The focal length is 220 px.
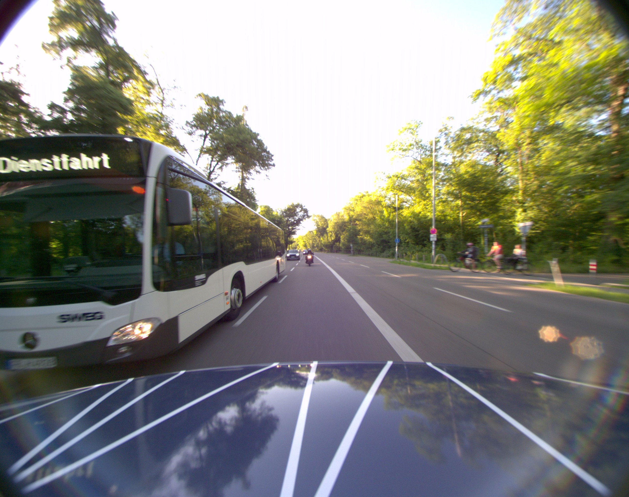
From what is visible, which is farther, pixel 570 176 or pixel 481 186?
pixel 481 186

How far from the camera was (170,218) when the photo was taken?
8.94 feet

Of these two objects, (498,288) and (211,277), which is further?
(498,288)

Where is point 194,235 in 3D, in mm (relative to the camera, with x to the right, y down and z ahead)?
(-1861, -237, 3391)

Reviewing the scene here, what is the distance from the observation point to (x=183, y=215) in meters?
2.80

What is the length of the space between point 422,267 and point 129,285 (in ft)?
53.9

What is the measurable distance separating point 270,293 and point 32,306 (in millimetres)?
6458

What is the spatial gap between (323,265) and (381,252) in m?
19.7

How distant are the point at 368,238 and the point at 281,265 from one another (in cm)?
3868

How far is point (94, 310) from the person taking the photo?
2443mm

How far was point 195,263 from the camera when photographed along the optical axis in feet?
12.0

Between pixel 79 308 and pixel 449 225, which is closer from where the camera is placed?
pixel 79 308

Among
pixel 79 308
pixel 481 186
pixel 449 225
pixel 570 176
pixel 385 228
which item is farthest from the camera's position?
pixel 385 228

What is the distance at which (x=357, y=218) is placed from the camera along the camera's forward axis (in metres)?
54.7

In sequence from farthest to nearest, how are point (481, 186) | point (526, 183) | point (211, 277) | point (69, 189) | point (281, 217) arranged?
point (281, 217) → point (526, 183) → point (481, 186) → point (211, 277) → point (69, 189)

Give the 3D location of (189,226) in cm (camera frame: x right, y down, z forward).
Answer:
(-184, -35, 322)

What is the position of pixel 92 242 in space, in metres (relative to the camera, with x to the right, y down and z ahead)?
(-4.26, -0.17, 4.22)

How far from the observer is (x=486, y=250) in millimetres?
18303

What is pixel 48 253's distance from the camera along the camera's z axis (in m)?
3.54

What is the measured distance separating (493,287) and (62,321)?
11.0 m

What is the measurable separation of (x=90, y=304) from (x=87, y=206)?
3.85ft

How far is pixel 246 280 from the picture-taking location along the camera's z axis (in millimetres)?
5880

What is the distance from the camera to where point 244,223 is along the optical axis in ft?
19.3
